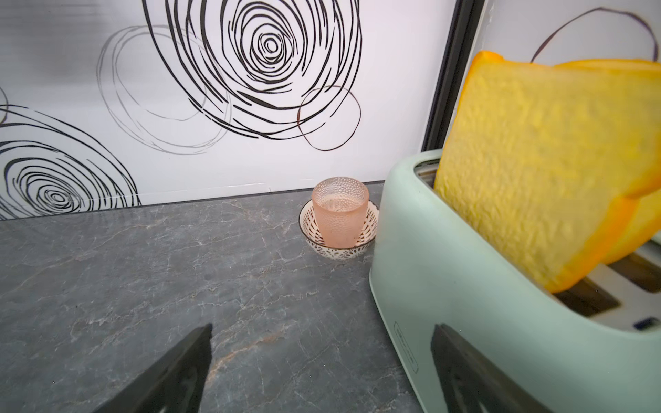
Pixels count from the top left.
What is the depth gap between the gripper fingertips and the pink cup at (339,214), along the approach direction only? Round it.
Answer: 18 cm
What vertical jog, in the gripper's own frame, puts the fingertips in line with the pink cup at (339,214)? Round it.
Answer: 4 cm down
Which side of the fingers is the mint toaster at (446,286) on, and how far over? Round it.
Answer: 7 cm to the right
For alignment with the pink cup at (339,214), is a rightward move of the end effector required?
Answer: Yep
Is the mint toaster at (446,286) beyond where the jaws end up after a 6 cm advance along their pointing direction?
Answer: Nope
